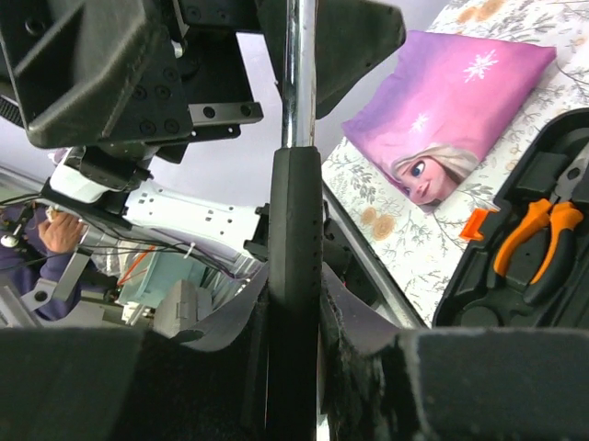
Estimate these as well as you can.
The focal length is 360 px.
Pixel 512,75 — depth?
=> Pixel 512,75 sits about 387 mm away.
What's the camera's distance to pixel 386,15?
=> 127 mm or so.
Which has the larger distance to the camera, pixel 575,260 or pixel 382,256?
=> That would be pixel 382,256.
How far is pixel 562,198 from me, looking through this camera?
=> It's about 307 mm away.
